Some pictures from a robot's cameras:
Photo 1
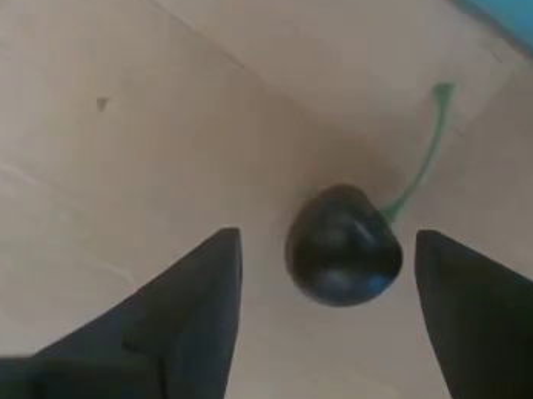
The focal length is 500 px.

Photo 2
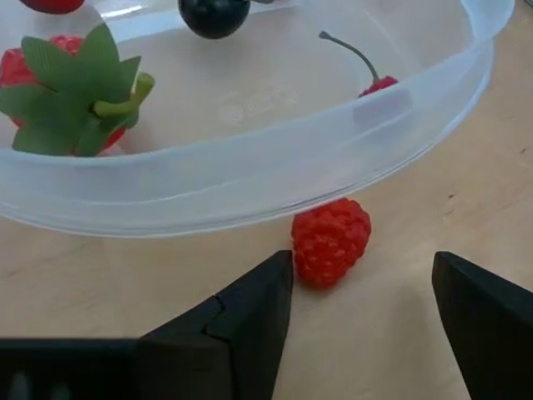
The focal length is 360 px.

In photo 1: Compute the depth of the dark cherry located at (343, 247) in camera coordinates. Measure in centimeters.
~10.6 cm
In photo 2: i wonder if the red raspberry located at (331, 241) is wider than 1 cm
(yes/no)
yes
